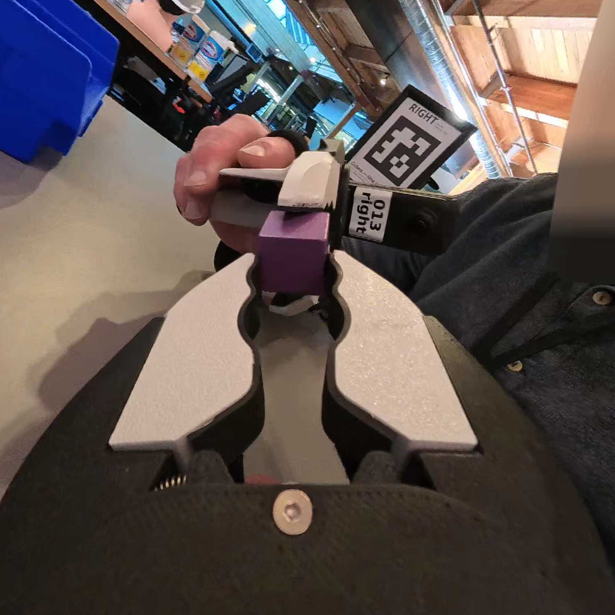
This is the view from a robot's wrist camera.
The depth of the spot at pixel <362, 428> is 69 millimeters.
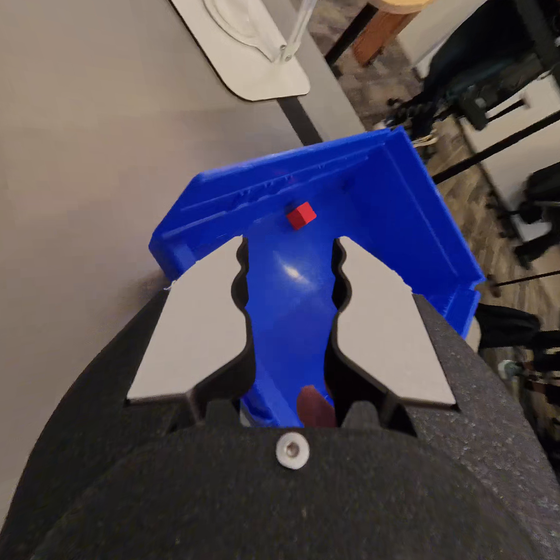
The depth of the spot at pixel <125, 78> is 236 millimeters.
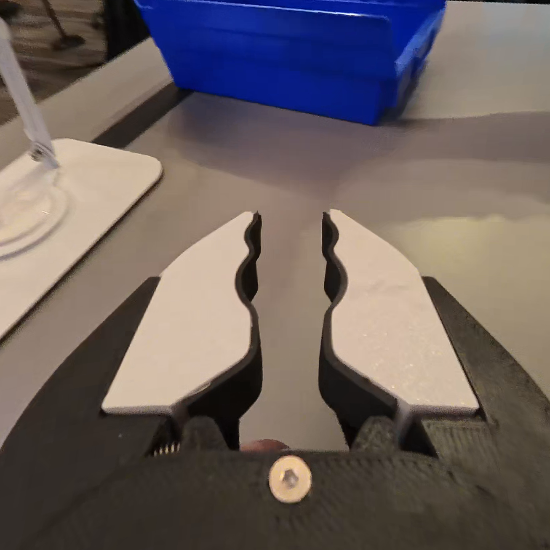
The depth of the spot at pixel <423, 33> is 321 millimeters.
